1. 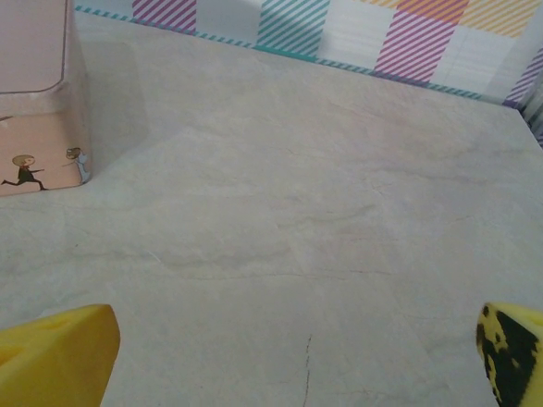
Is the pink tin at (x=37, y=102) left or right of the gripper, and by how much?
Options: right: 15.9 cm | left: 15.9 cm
left: 15.9 cm
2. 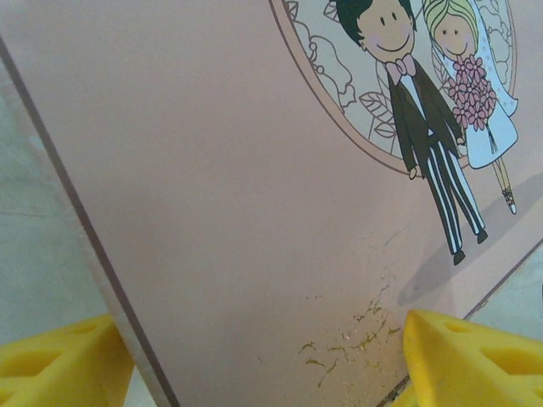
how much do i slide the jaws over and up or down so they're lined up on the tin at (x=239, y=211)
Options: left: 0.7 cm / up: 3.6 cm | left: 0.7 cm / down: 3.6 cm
left: 0.7 cm / up: 3.6 cm
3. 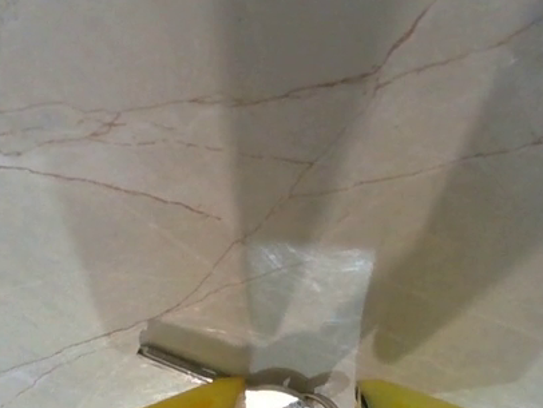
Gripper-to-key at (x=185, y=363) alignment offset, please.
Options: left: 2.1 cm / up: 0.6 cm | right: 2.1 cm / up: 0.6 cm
left: 2.1 cm / up: 0.6 cm
